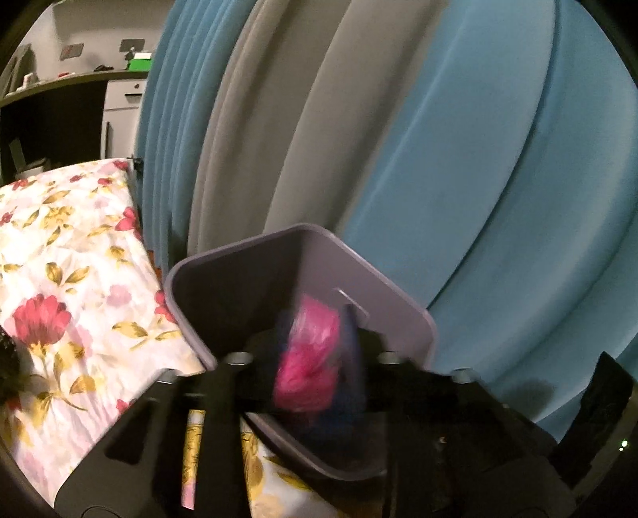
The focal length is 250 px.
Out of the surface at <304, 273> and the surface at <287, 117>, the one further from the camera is the surface at <304, 273>.
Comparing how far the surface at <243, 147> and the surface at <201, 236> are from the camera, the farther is the surface at <201, 236>.
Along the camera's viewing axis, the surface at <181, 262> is 18.6 cm out.
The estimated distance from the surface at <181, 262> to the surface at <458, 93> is 32.0 cm.
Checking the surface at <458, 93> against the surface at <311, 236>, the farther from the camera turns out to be the surface at <311, 236>.
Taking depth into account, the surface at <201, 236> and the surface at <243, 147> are 17.7 cm apart.
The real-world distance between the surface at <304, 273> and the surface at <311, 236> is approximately 6.5 cm.
